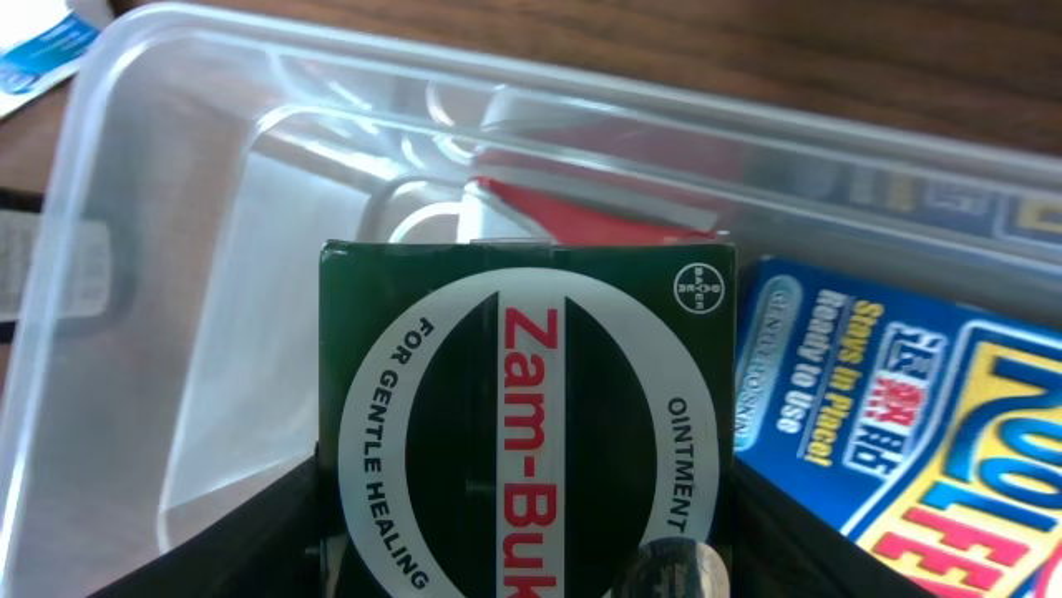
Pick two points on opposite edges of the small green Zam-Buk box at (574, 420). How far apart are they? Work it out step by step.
Real size ≈ 5.8 cm
Edge pixels: (321, 419), (732, 421)
Size in pixels = sqrt((732 - 321)^2 + (421 - 419)^2) = 411 px
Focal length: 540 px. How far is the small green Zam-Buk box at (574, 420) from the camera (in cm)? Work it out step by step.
Distance from the camera = focal length * real size / size in pixels = 540 * 5.8 / 411 = 7.6 cm
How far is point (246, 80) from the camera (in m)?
0.100
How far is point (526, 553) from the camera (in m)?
0.075
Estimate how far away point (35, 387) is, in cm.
9.5
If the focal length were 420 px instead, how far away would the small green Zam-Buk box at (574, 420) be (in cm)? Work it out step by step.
Distance from the camera = focal length * real size / size in pixels = 420 * 5.8 / 411 = 5.9 cm
